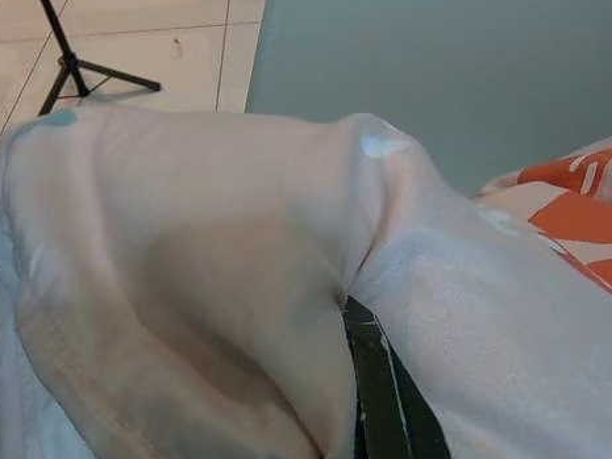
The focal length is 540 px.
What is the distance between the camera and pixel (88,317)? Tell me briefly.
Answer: I'd estimate 0.100 m.
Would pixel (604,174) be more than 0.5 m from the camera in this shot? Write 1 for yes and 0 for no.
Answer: 0
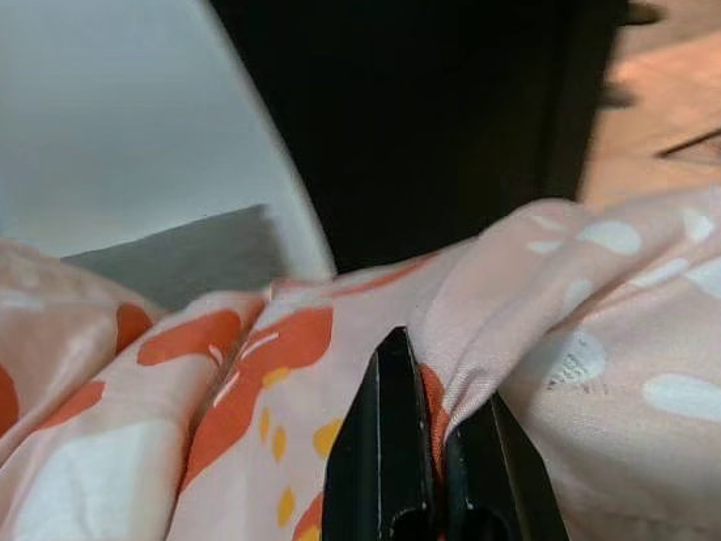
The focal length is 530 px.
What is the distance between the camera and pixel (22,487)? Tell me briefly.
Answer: I'd estimate 0.122 m.
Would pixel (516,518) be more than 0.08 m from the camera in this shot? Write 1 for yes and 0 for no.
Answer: 0
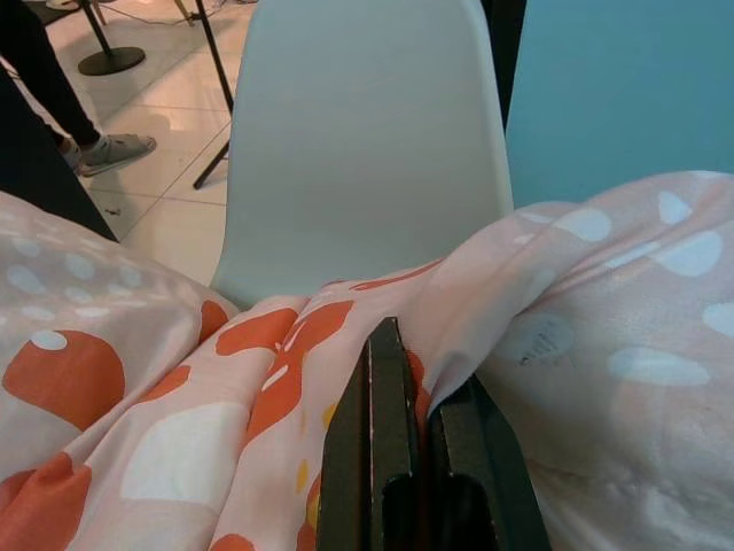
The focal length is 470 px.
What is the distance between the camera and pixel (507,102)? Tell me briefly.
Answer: I'd estimate 0.344 m.
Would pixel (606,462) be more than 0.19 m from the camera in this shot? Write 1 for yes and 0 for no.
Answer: 0
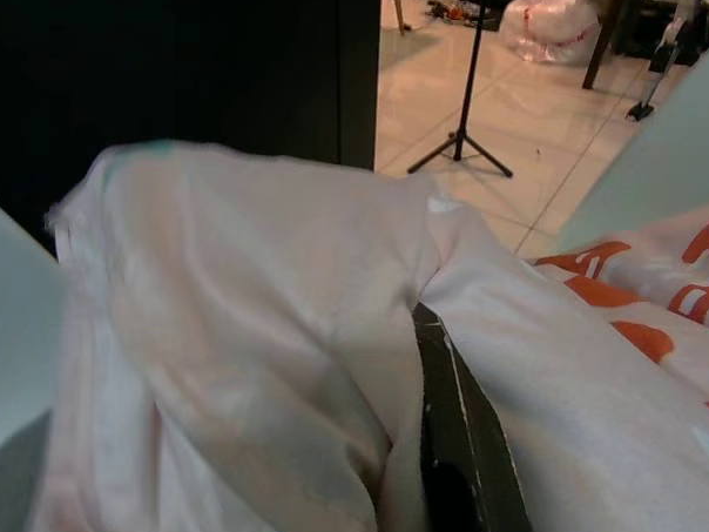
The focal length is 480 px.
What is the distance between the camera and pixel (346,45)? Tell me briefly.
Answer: I'd estimate 0.853 m.
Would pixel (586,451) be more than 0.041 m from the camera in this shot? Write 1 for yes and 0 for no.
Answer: 1
